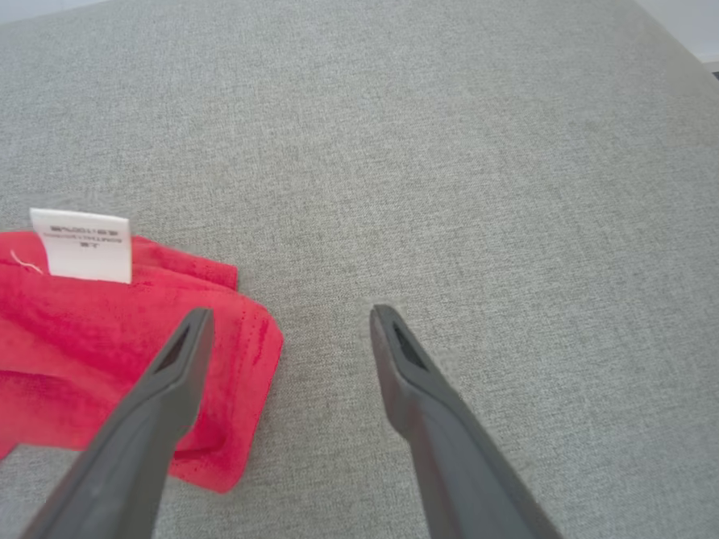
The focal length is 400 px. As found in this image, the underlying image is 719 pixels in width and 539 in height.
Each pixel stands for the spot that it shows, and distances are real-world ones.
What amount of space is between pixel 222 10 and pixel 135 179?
6.40 inches

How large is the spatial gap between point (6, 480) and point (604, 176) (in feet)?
0.992

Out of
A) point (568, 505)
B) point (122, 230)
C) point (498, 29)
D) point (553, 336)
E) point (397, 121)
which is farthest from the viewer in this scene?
point (498, 29)

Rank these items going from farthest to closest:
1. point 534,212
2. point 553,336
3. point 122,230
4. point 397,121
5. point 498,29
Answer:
1. point 498,29
2. point 397,121
3. point 534,212
4. point 553,336
5. point 122,230

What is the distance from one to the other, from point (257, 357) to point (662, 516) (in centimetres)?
16.4

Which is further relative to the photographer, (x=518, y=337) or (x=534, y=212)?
(x=534, y=212)

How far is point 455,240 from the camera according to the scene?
0.188 metres

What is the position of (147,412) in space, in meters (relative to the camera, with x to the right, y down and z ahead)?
(-0.040, 0.027, 0.068)

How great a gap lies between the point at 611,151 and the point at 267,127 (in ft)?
0.592

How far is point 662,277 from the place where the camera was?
0.625 feet

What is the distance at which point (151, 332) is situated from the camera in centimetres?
12.9

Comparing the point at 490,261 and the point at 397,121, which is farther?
the point at 397,121

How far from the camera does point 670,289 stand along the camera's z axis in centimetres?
18.8

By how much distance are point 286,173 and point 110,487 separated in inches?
6.59

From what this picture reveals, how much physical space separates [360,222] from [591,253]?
0.105 m

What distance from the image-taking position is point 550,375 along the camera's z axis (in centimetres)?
16.5

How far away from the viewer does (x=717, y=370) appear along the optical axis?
0.174 meters

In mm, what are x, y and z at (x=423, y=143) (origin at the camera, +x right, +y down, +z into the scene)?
(32, -65, 215)

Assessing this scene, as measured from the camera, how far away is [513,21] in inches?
11.14

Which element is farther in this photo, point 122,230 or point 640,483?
point 640,483

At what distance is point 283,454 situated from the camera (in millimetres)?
142

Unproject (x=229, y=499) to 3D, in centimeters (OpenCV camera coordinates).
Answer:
(-4.8, 8.6, 13.4)

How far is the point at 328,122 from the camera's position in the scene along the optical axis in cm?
21.8
